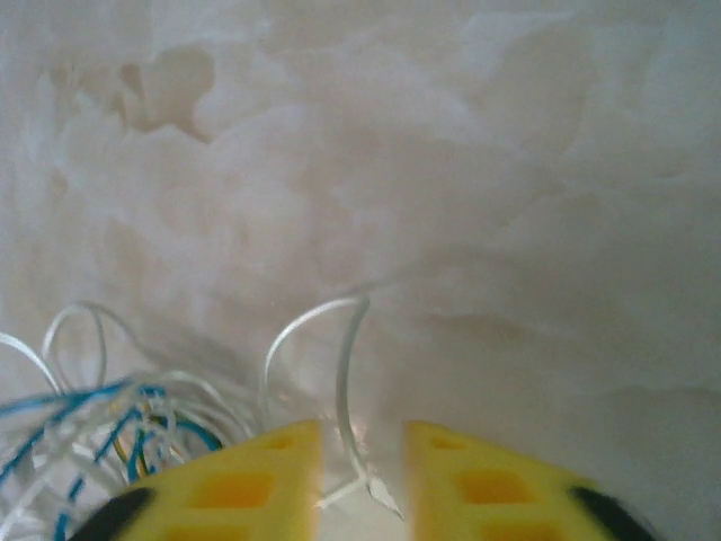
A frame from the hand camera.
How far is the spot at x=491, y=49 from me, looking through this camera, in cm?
9.4 cm
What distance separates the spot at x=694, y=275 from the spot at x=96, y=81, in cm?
17.5 cm
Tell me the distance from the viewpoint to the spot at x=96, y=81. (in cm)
14.5 cm
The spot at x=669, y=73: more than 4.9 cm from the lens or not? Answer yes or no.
Yes
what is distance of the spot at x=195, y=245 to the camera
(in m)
0.129 m
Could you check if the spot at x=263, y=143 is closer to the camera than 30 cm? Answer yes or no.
Yes
